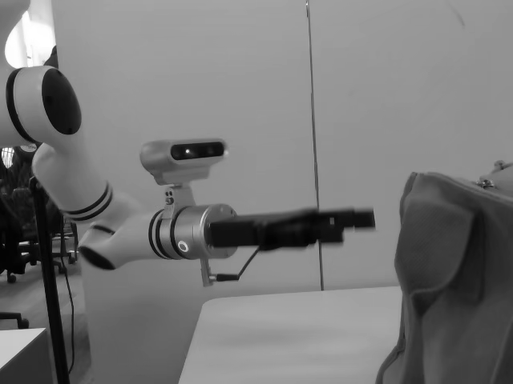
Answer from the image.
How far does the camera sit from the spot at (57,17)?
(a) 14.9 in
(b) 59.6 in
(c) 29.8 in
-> (c) 29.8 in
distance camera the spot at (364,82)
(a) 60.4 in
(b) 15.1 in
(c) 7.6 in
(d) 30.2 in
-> (d) 30.2 in
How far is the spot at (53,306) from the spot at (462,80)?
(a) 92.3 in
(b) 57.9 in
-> (b) 57.9 in
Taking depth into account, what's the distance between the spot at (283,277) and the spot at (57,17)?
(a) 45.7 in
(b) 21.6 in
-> (b) 21.6 in
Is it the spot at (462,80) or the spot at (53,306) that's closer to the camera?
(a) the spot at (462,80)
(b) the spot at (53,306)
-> (a) the spot at (462,80)
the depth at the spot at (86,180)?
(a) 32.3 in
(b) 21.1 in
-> (b) 21.1 in
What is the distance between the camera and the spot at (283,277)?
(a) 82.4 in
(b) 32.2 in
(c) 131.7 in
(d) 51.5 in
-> (b) 32.2 in
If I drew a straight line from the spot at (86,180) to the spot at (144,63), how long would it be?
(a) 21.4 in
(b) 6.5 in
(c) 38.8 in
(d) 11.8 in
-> (d) 11.8 in
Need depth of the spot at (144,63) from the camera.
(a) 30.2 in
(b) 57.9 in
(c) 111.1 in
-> (a) 30.2 in
